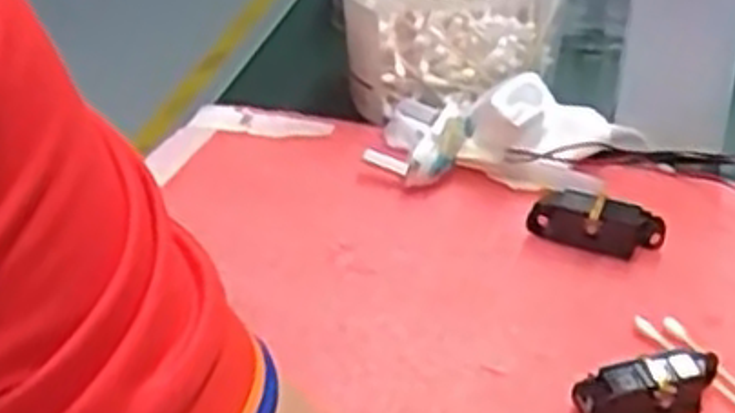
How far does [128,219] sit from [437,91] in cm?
31.3

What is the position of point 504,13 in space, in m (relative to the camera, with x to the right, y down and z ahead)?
(0.068, -0.095, 0.548)

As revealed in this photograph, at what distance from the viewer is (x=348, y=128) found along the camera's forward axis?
54.8 cm

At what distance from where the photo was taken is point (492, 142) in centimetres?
50.6

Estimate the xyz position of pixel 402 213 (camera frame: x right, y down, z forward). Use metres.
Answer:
(0.016, 0.003, 0.500)

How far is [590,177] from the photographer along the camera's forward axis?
499 millimetres

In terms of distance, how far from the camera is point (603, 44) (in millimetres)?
630

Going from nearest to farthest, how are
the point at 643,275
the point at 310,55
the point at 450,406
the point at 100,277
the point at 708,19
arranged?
1. the point at 100,277
2. the point at 450,406
3. the point at 643,275
4. the point at 708,19
5. the point at 310,55

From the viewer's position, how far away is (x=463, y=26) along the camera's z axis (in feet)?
1.81

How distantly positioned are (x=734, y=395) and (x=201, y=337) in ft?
0.75

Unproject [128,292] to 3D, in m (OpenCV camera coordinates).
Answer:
(-0.052, 0.018, 0.248)

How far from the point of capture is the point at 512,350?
0.43m

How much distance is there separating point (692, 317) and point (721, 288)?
0.02 metres

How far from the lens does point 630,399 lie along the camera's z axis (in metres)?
0.39

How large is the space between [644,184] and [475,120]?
3.26 inches

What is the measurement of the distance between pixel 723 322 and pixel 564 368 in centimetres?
7.3

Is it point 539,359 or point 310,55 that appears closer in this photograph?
point 539,359

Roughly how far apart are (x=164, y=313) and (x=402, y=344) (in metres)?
0.19

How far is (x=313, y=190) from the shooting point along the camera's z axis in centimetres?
51.4

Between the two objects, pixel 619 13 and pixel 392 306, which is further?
pixel 619 13

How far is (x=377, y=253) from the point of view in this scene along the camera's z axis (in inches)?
18.67

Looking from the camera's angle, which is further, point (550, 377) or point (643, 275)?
point (643, 275)

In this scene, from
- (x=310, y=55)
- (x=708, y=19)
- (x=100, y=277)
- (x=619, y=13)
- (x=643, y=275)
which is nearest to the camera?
(x=100, y=277)
